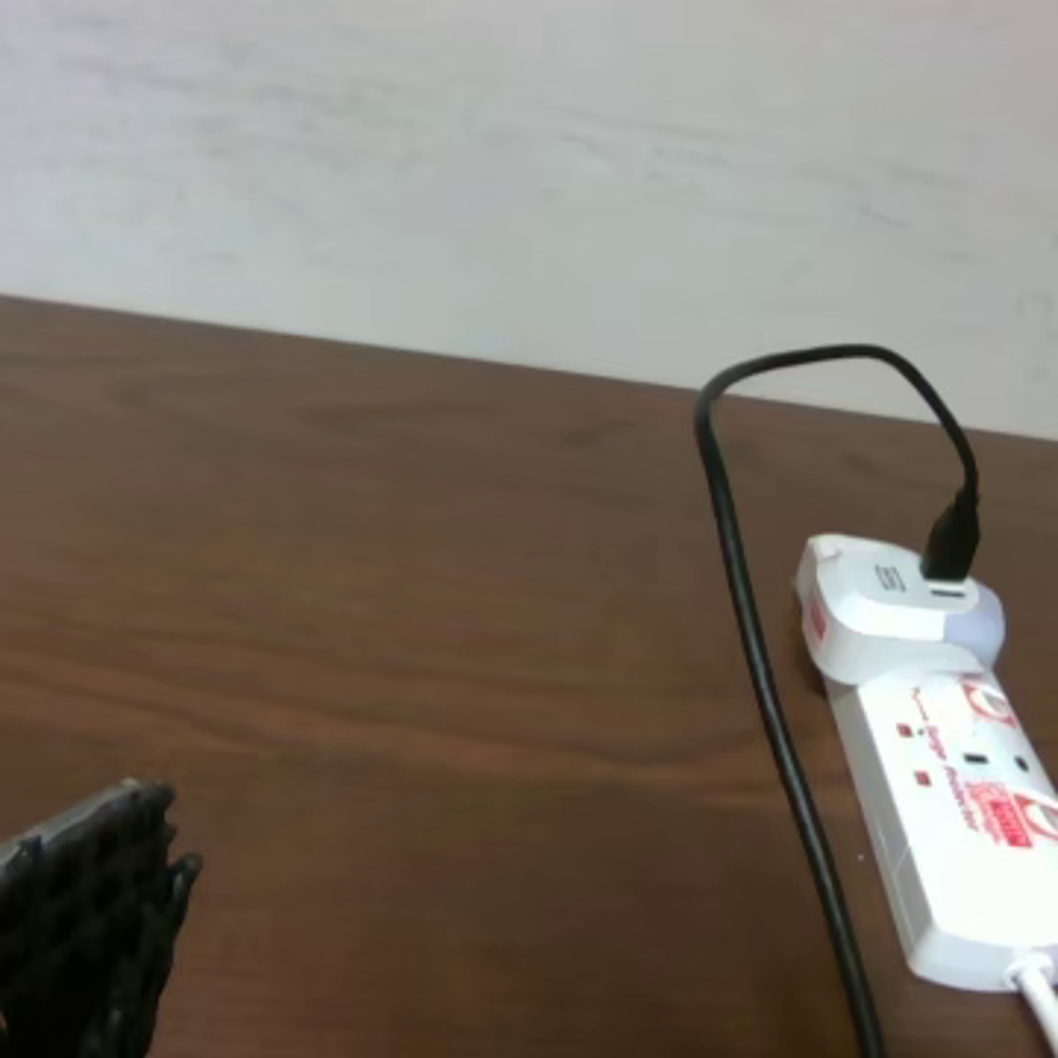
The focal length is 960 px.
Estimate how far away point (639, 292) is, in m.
0.598
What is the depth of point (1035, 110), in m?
0.543
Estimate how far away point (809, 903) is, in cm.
29.0
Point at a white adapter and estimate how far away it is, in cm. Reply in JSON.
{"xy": [991, 877], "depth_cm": 27.9}
